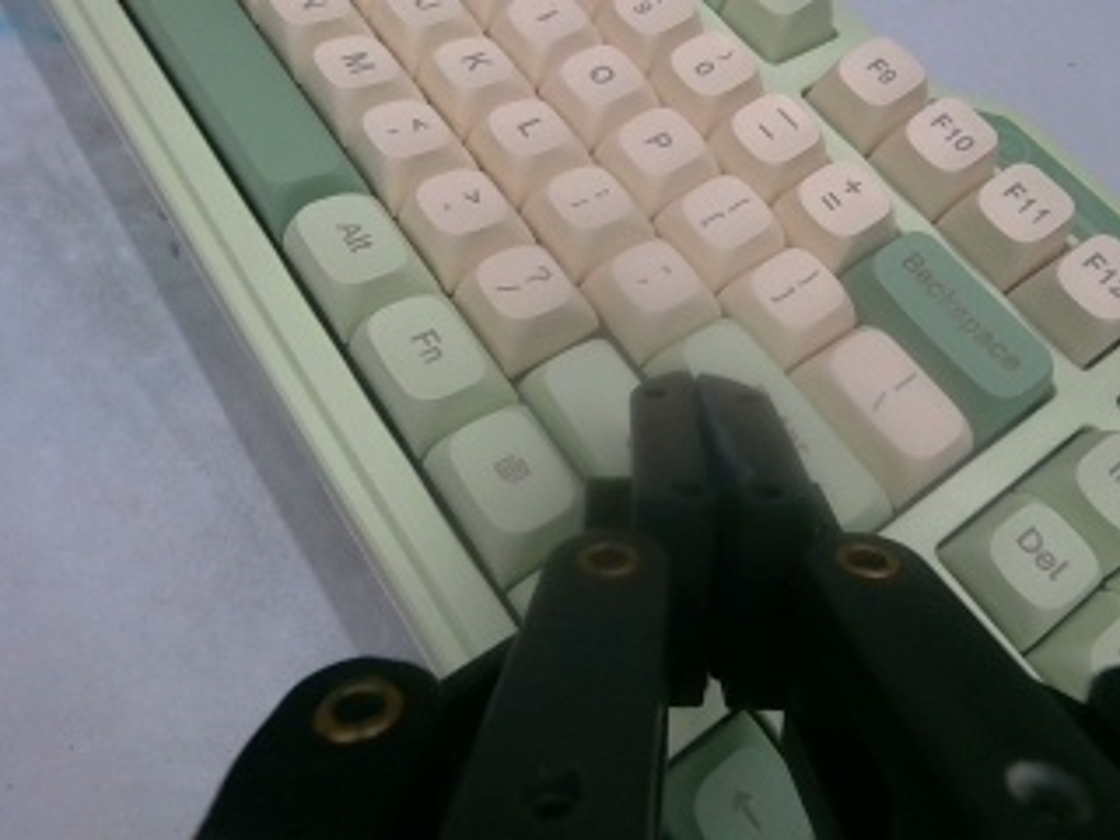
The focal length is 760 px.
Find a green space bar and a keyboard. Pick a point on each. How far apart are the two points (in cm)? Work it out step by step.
Green space bar: at (274, 145), depth ≈ 12.7 cm
Keyboard: at (526, 201), depth ≈ 13.2 cm
Gap in the image plane ≈ 4.3 cm
Depth gap = 13.2 - 12.7 = 0.5 cm
Distance = √(gap in the image plane² + depth gap²) = √(4.3² + 0.5²) = 4.3 cm
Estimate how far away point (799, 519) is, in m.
0.075
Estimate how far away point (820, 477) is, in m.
0.111
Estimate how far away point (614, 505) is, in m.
0.085
